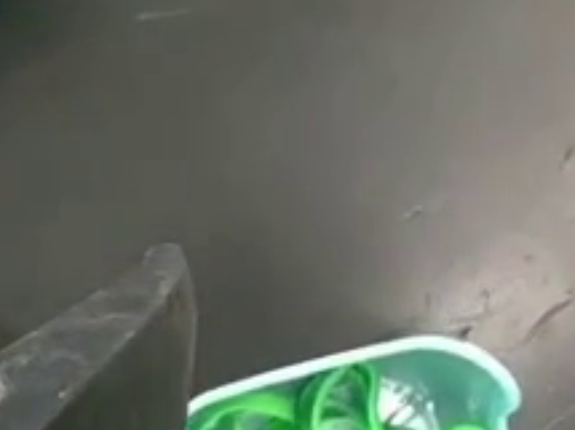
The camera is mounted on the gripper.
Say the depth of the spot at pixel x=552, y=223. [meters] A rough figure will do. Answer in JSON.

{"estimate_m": 0.28}

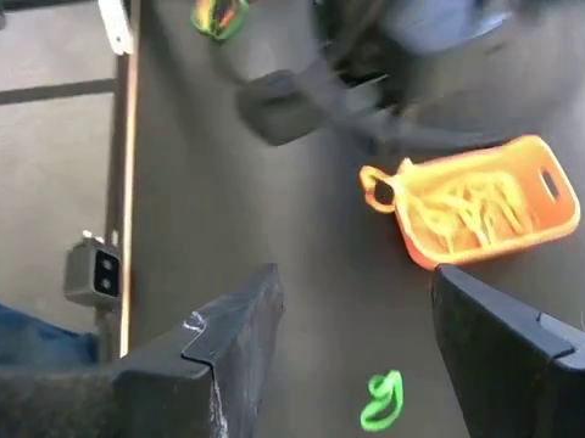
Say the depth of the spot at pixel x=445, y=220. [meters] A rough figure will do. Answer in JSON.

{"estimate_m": 0.38}

